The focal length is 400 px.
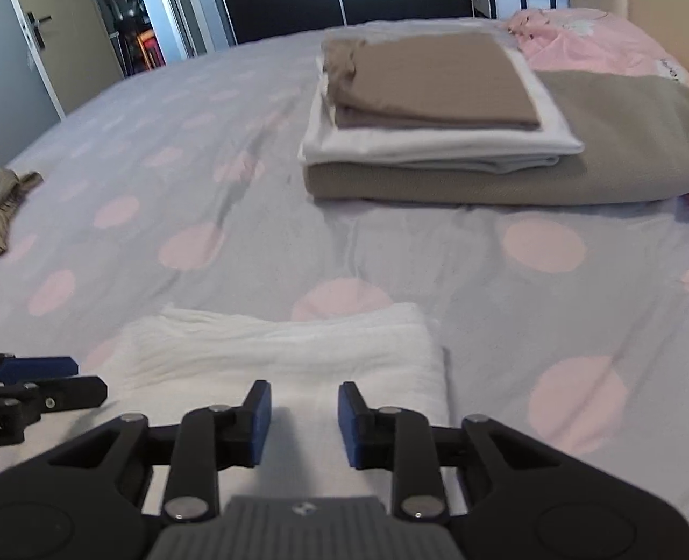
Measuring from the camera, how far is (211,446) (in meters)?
0.071

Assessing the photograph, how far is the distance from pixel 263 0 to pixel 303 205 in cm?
232.4

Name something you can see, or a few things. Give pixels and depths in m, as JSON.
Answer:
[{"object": "door", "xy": [50, 25], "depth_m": 1.513}]

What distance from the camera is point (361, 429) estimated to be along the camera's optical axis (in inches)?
3.59

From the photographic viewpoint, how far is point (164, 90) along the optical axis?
38.98 inches

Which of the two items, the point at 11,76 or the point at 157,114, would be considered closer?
the point at 157,114

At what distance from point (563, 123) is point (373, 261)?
0.225 metres

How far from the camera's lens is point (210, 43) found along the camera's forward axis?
2165mm

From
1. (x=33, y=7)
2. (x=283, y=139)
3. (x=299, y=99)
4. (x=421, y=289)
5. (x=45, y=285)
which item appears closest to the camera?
(x=421, y=289)

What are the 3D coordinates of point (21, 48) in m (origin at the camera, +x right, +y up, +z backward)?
(-1.765, 1.340, -1.413)

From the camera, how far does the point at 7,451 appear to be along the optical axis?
8.56 inches

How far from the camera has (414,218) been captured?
35.5 centimetres

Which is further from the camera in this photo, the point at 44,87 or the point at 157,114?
the point at 44,87

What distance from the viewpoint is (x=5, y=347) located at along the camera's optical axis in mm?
306

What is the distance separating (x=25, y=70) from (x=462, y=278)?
250.9cm

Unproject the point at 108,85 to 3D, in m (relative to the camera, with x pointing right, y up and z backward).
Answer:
(-1.605, 1.383, -2.206)

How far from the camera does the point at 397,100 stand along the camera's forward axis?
1.069ft

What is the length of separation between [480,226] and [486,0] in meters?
1.511
